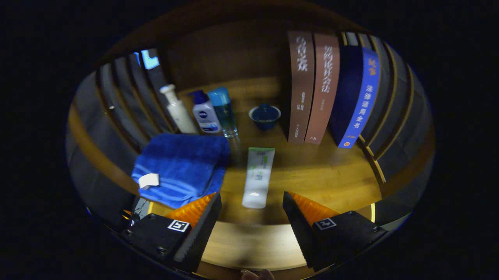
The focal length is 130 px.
1. I'd like to know the width of the white tube. Tell me briefly.
About 0.042 metres.
2. i need the depth for the wooden counter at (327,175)
Tell me briefly.
About 0.204 metres from the camera.
3. nearer the camera? the small blue cup or the folded blue towel
Tell me briefly.
That would be the folded blue towel.
